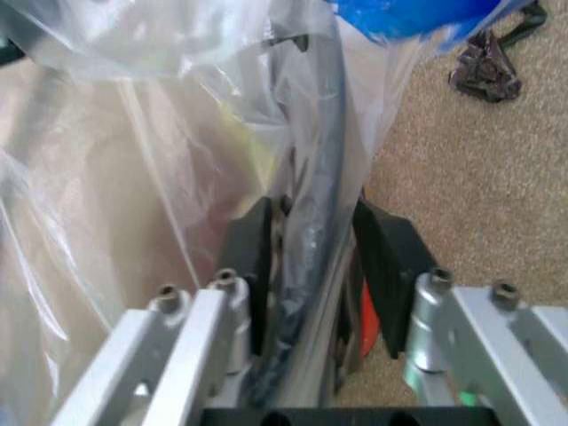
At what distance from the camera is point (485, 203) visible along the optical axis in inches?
10.86

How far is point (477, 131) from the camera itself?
0.960ft

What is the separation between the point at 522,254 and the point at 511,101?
11.3cm

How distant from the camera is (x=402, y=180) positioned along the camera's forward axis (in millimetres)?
320

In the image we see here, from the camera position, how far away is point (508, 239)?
0.27 metres

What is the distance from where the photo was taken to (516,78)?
0.28m

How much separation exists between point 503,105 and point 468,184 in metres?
0.07

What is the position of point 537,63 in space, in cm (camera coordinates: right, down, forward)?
(24.8, -10.9, 27.7)

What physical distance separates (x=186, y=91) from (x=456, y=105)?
28.6 centimetres

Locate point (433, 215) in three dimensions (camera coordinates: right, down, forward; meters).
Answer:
(0.159, 0.001, 0.299)

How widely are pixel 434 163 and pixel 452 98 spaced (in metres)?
0.06

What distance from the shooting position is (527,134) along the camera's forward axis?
271 mm

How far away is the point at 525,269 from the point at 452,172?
92 mm

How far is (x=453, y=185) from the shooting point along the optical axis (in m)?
0.29

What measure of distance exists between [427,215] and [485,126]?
0.09m

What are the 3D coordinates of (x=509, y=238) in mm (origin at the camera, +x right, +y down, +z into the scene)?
(212, 17, 266)

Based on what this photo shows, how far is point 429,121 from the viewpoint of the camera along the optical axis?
31.7 centimetres

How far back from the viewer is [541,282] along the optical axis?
0.26m
